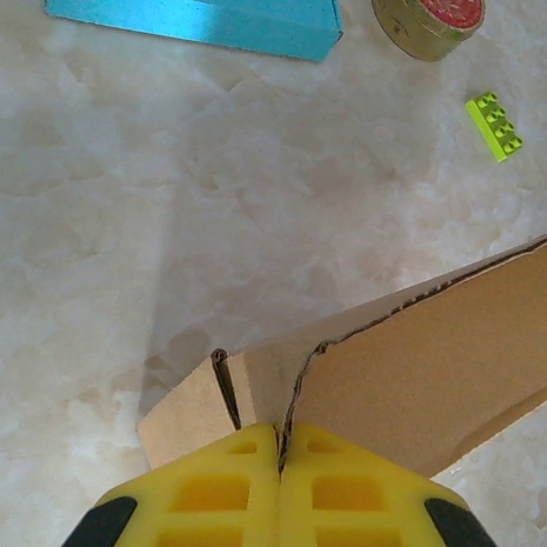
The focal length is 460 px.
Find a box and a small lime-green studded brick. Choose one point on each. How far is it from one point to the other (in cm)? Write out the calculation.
Box: at (292, 24), depth ≈ 31.9 cm
Small lime-green studded brick: at (499, 132), depth ≈ 42.3 cm
Gap across the image ≈ 19.9 cm
Depth gap = 42.3 - 31.9 = 10.4 cm
Total distance = √(gap across the image² + depth gap²) = √(19.9² + 10.4²) = 22.5 cm
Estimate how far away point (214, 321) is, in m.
0.27
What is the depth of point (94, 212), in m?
0.26
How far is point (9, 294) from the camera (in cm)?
23.0
